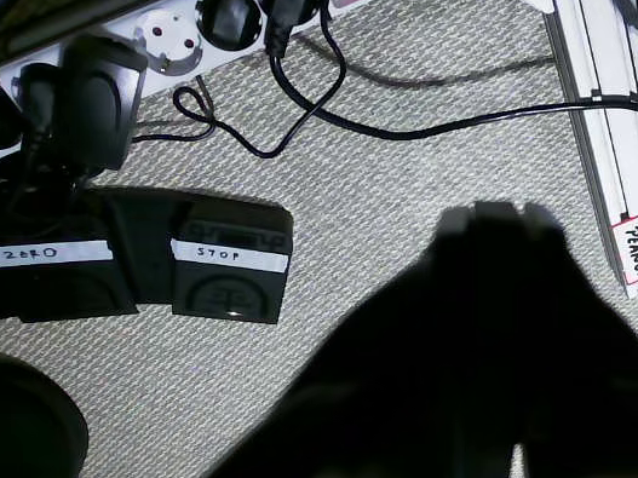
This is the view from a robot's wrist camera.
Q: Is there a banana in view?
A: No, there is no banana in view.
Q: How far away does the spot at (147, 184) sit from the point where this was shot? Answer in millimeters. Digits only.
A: 575
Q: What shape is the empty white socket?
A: Round.
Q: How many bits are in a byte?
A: Eight bits.
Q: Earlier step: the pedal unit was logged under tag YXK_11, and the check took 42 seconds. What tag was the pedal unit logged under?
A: YXK_11
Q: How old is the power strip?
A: Can't tell from the photo.
